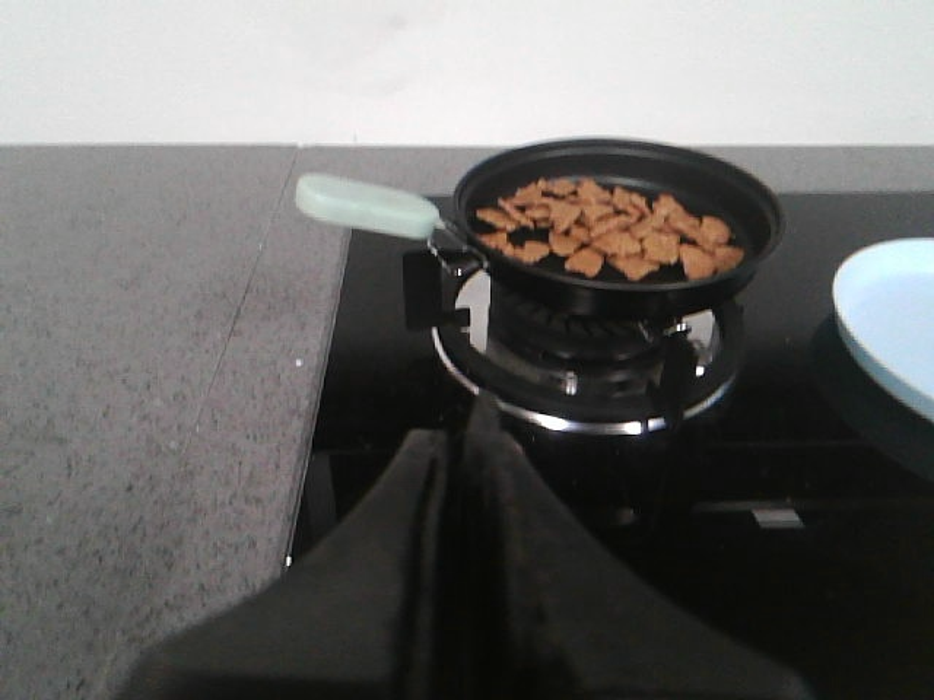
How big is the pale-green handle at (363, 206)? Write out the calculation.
Physical size ≈ 6.4 cm
Edges: (297, 192), (439, 222)
Size in the image = sqrt((439 - 297)^2 + (222 - 192)^2) = 145 px
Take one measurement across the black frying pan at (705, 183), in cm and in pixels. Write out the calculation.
Physical size ≈ 22.0 cm
Edges: (298, 204), (777, 241)
Size in the image = sqrt((777 - 298)^2 + (241 - 204)^2) = 480 px
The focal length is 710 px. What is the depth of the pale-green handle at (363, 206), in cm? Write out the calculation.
Depth = focal length * physical size / size in the image = 710 * 6.4 / 145 = 31.3 cm
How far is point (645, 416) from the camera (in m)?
0.35
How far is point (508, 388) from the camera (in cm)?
36.4
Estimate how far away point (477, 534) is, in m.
0.10
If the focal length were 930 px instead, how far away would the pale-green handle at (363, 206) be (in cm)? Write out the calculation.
Depth = focal length * physical size / size in the image = 930 * 6.4 / 145 = 41.0 cm
